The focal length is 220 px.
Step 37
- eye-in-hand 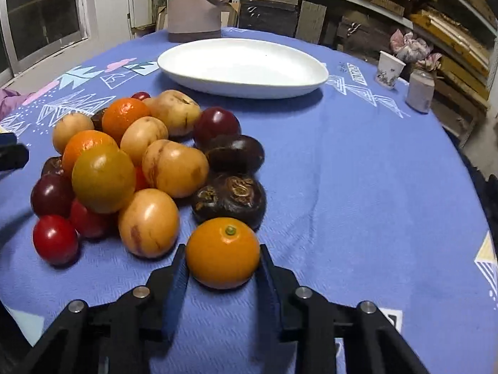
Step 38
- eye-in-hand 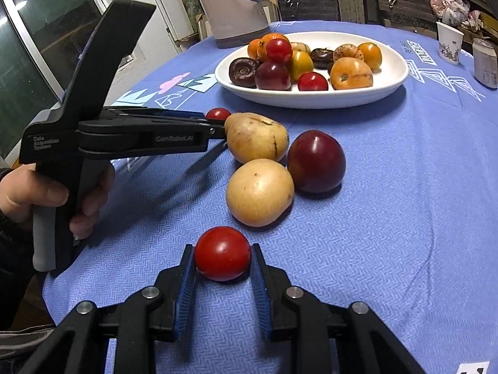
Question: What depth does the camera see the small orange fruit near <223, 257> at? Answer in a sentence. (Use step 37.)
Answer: The camera is 97 mm from the small orange fruit near <223, 257>.

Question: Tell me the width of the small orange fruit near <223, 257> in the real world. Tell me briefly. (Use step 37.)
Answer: 36 mm wide.

